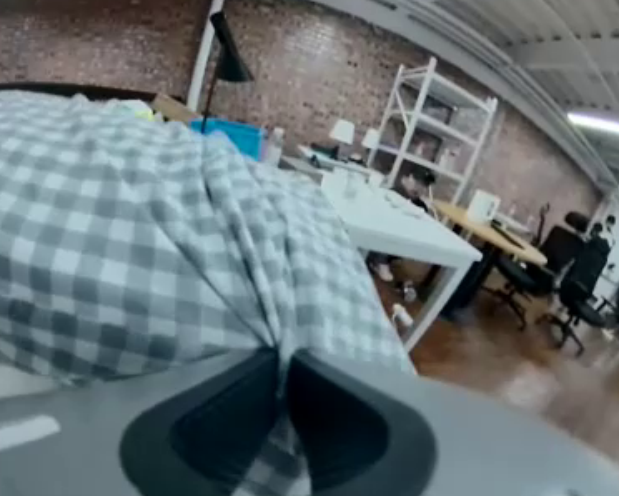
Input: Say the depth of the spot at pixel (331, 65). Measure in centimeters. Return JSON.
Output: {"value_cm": 236.8}
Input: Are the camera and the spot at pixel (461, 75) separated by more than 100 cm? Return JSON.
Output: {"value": true}
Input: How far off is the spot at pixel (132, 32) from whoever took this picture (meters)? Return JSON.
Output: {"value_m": 1.784}
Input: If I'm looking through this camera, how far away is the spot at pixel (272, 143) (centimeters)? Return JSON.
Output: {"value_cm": 100.3}
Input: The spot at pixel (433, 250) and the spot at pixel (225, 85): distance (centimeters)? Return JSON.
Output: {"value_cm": 265.1}
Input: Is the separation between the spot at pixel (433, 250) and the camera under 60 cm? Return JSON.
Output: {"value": false}
